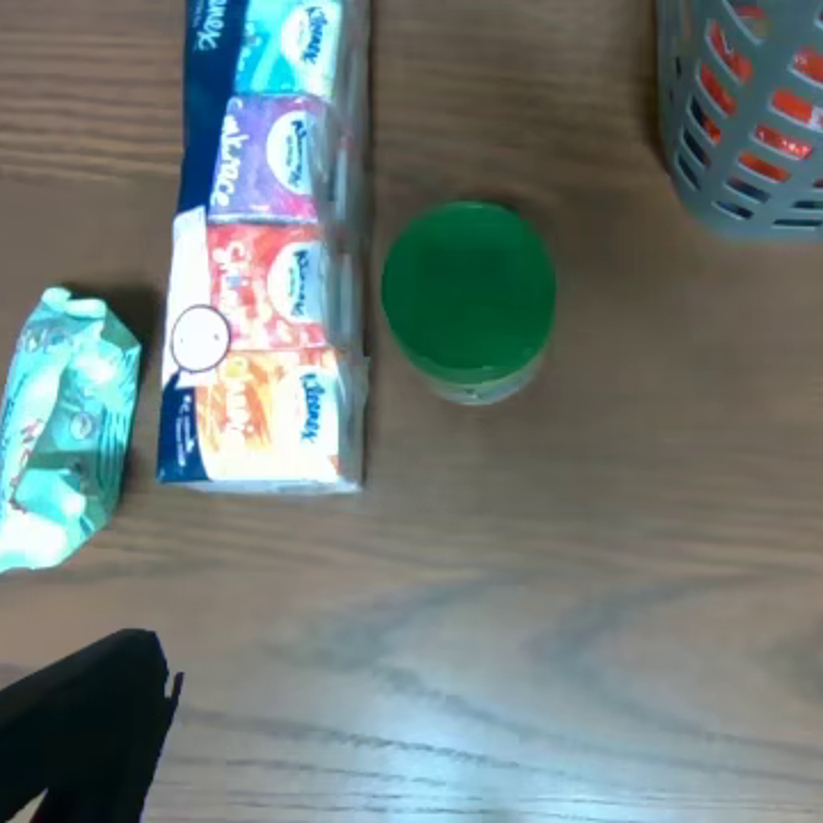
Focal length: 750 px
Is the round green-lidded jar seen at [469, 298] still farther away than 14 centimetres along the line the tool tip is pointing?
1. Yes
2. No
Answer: 1.
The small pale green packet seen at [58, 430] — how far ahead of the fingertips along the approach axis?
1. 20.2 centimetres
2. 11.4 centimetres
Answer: 1.
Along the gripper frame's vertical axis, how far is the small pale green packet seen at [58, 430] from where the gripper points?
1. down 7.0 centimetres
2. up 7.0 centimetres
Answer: 1.
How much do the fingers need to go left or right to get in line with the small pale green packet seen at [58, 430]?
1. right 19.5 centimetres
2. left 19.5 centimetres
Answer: 2.
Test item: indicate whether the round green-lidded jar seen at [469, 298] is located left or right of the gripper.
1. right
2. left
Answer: 2.
